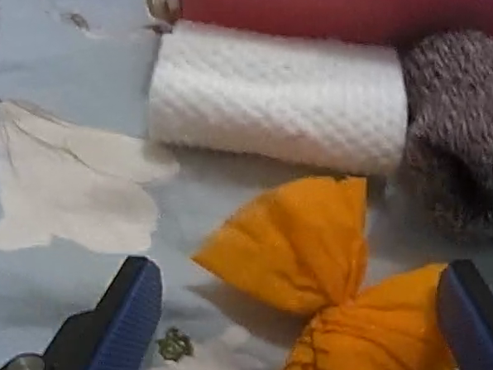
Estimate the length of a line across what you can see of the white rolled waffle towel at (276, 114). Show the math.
Physical span ~ 3.9 cm
Opposite edges: (271, 159), (286, 38)
Span in pixels = sqrt((286 - 271)**2 + (159 - 38)**2) = 122 px
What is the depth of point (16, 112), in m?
0.155
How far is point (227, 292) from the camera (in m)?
0.134
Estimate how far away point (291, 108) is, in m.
0.148
